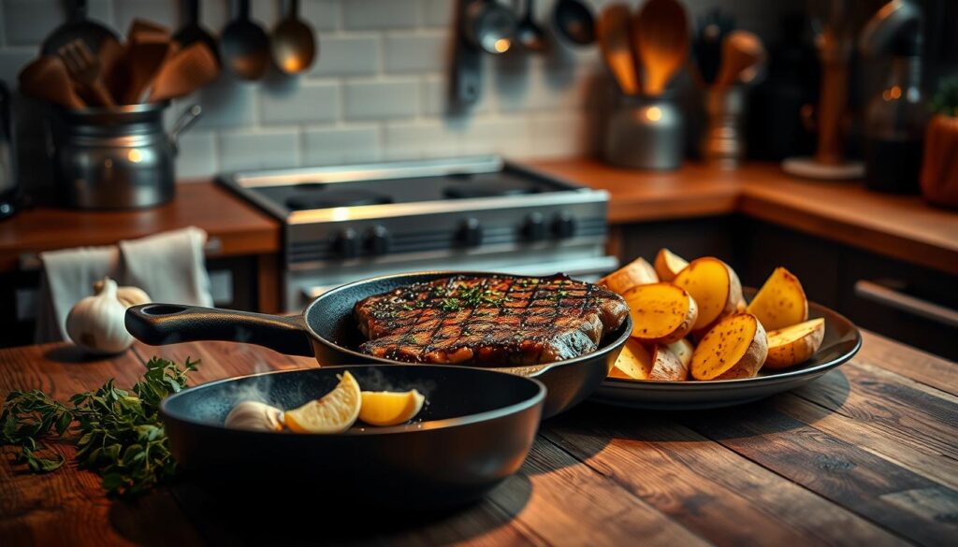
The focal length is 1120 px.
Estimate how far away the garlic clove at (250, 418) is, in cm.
97.3
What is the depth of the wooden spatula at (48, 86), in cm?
237.7
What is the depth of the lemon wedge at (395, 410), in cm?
101.4
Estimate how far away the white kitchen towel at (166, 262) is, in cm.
229.3
